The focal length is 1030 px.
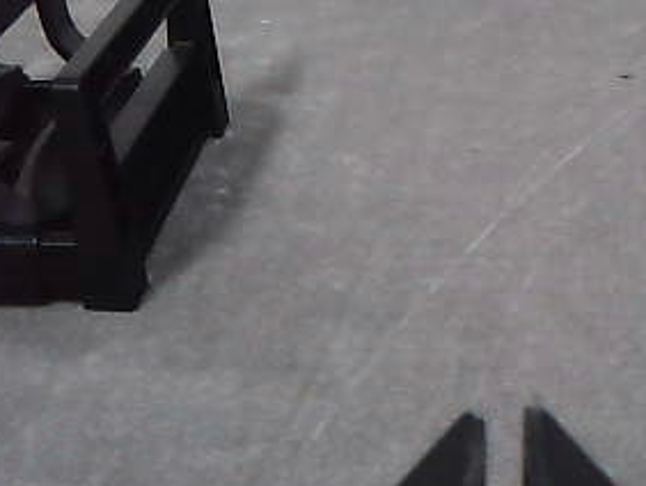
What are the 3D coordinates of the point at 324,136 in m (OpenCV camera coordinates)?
(0.000, -0.042, 0.414)

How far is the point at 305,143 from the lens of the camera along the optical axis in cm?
41.0

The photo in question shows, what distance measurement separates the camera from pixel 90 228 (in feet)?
1.06

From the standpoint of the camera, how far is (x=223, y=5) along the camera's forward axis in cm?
52.6

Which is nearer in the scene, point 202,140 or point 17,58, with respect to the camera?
point 202,140

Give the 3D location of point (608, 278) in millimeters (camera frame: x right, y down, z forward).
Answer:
(92, 12, 325)

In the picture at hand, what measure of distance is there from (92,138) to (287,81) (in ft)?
0.53

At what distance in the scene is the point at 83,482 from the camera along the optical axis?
11.12 inches

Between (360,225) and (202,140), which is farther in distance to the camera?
(202,140)

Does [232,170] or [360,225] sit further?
[232,170]

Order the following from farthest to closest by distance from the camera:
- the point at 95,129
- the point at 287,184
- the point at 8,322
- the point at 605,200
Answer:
1. the point at 287,184
2. the point at 605,200
3. the point at 8,322
4. the point at 95,129

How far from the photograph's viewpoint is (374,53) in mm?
471

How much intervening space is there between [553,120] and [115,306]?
0.608 feet

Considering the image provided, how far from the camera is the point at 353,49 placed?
47.4cm

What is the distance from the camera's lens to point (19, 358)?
0.32 m

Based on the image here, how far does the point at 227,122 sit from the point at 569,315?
173 millimetres

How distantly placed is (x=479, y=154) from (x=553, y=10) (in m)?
0.14

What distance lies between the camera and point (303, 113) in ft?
1.41

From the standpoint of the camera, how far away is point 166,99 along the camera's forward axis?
1.205ft

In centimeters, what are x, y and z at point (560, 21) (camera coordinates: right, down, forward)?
(11.3, -10.7, 48.6)

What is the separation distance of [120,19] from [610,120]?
19.5 cm

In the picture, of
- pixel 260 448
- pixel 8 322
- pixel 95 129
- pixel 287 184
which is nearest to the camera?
pixel 260 448

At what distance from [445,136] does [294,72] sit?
8.8 cm
